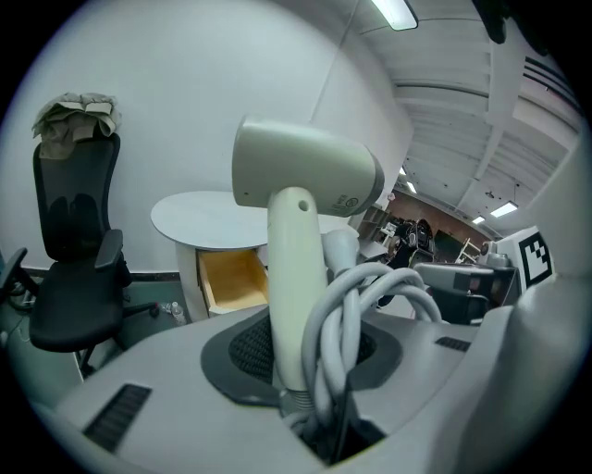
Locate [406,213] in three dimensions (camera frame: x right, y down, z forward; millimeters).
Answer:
(4277, -867, 4630)

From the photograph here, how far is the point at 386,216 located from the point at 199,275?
2449 mm

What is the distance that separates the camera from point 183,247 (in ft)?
1.331

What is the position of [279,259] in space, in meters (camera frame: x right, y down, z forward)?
(-0.010, 0.013, 0.075)

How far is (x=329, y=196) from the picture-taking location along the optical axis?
101 millimetres

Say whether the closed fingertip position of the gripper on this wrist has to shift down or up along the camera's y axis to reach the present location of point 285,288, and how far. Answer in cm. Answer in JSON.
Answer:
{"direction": "up", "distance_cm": 2.6}

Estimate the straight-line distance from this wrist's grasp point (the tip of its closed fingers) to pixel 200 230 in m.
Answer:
0.394

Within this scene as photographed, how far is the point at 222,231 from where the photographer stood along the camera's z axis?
1.325ft

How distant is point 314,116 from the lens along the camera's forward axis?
0.836 meters

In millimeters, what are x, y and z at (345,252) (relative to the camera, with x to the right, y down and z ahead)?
(28, 10, 79)

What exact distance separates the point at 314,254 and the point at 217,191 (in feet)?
2.940

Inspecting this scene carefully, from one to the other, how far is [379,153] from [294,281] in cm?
198.1

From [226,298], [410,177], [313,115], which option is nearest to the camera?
[226,298]

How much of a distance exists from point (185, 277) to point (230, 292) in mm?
222

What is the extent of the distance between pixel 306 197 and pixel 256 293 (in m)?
0.518

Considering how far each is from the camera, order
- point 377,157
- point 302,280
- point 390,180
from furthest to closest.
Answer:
point 390,180 → point 377,157 → point 302,280

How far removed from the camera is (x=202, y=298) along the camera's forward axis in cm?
50.3

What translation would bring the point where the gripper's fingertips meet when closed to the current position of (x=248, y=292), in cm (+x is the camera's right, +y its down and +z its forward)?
(-19.9, 16.8, 39.6)

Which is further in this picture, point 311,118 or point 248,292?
point 311,118

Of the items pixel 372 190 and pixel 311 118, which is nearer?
pixel 372 190

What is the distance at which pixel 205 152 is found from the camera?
2.061 ft

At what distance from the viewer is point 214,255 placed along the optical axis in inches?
19.28

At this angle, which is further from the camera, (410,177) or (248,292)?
(410,177)

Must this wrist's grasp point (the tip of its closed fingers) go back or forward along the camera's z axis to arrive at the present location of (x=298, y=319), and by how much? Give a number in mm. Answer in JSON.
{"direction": "back", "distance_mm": 44}

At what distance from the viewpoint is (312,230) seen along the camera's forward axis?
8.3 cm

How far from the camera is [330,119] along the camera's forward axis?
2.981 feet

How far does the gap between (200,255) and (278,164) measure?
50.4 cm
